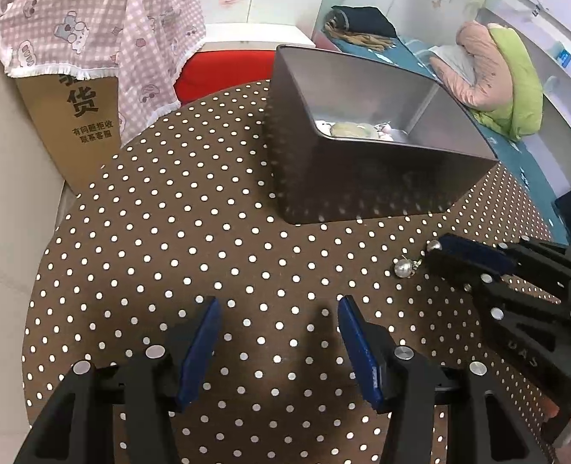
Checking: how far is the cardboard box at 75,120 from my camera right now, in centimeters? Somewhere near 59.0 centimeters.
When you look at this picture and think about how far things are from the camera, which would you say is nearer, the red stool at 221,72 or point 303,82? Point 303,82 is the nearer one.
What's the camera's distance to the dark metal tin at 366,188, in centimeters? It's 13.8 centimeters away.
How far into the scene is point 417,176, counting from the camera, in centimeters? 13.5 centimeters, roughly.
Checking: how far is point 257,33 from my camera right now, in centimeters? Around 99.9 centimeters.
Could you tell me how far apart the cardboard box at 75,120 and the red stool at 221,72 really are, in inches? It comes to 25.7 inches.
